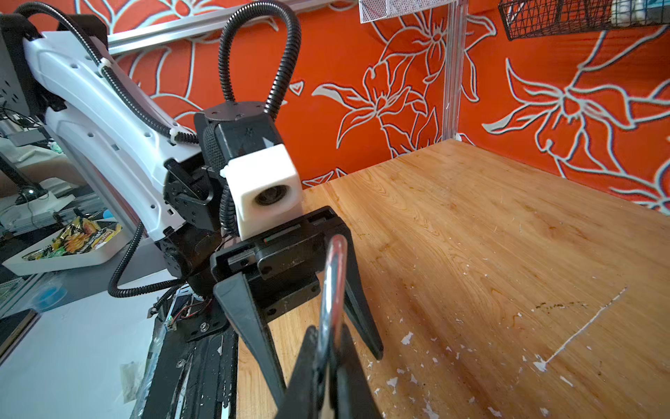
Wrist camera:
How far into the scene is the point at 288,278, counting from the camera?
19 cm
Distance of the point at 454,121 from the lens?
79 cm
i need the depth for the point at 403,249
44 cm
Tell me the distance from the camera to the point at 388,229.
49 cm
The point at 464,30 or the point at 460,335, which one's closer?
the point at 460,335
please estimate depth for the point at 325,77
65 cm
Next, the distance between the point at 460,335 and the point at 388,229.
22 cm
